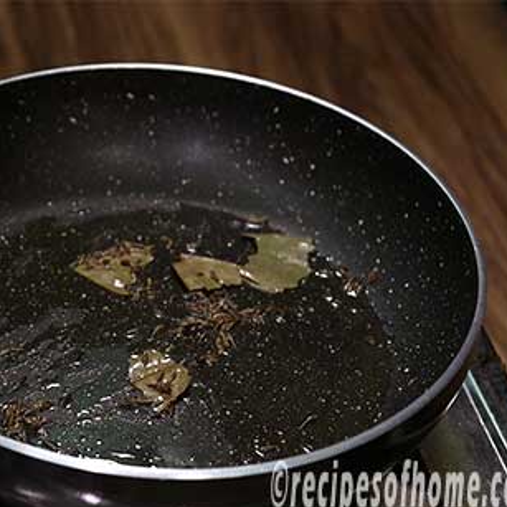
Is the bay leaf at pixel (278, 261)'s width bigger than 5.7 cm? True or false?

False

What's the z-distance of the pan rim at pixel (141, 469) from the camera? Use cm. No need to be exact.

53 cm

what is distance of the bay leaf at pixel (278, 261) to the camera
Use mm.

702 mm

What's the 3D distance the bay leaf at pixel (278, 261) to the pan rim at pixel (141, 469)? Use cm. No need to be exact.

19 cm

